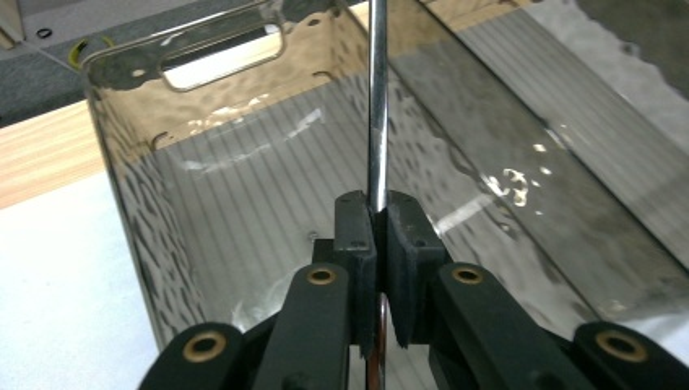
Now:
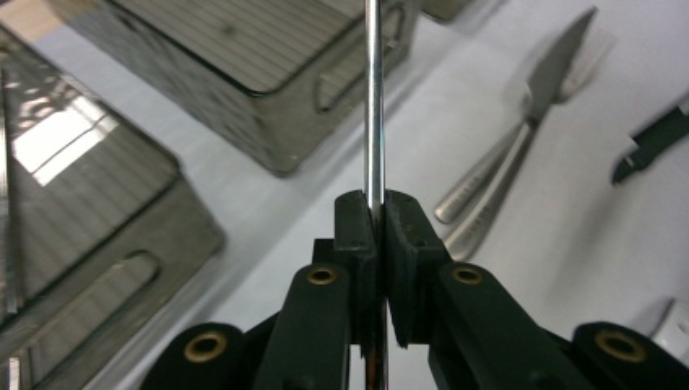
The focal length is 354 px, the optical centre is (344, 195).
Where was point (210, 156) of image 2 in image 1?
[516, 265]
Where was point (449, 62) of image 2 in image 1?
out of view
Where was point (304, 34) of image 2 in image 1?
[625, 154]
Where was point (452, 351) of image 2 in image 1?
on the gripper
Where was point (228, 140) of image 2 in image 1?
[539, 255]
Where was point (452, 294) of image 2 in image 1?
on the gripper
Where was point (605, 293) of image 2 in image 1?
out of view
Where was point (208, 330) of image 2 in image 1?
on the gripper
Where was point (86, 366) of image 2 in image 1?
out of view
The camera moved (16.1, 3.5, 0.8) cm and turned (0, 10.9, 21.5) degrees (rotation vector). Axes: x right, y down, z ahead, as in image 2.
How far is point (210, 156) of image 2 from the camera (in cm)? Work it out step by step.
Match in image 1: (516, 265)
Lens distortion: small
With the camera's turn undone = (516, 265) rotated by (0, -10.9, -21.5) degrees = (453, 209)
Disparity in x = 453 - 210 = 243 px
Pixels from centre = 453 - 344 = 109 px
Depth = (focal length × move right - pixels from centre × move ahead) / disparity = (354 × 16.1 - 109 × 0.8) / 243 = (5699.4 - 87.2) / 243 = 5612.2 / 243 = 23.1 cm
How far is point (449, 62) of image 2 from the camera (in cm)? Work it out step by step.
Match in image 1: out of view, so can't triangulate
Depth by eye ≈ 27.2 cm
